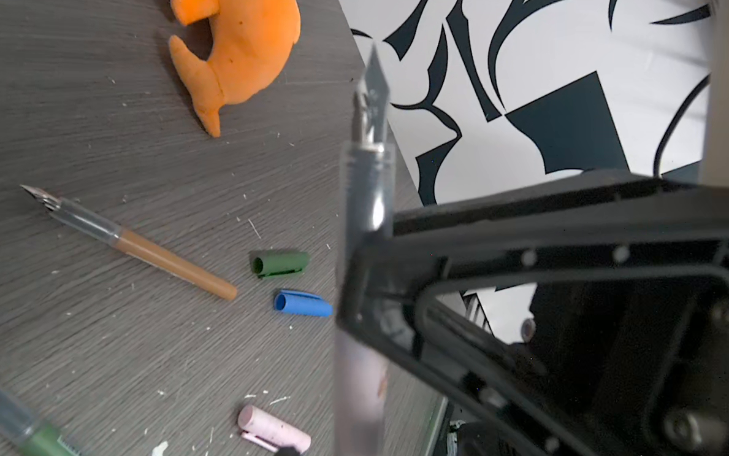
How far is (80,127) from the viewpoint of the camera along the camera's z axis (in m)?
0.23

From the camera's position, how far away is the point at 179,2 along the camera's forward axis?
0.30 m

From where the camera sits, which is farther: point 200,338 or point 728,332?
point 200,338

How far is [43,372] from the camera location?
0.18 meters

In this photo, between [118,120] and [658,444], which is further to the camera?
[118,120]

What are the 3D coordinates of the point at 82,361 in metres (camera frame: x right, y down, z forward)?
(-0.132, 0.059, 0.195)

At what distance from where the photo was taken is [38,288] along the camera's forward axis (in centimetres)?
19.0

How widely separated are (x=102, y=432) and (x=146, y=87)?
19.5cm

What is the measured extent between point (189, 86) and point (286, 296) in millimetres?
157

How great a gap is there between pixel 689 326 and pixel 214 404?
240 mm

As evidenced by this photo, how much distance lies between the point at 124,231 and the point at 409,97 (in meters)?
0.55

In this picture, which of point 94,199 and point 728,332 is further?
point 94,199

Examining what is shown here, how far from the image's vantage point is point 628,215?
72 millimetres

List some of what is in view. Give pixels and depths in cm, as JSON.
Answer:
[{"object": "orange-brown pen", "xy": [145, 252], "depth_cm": 22.9}, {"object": "green cap", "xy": [281, 262], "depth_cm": 31.7}, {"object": "blue cap", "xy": [303, 304], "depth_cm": 32.3}]

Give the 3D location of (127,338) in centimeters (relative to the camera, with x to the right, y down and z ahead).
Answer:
(-12.3, 5.4, 21.6)

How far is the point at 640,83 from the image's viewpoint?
0.56 m

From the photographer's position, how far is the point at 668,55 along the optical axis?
0.54 meters

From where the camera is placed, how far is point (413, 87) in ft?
2.24
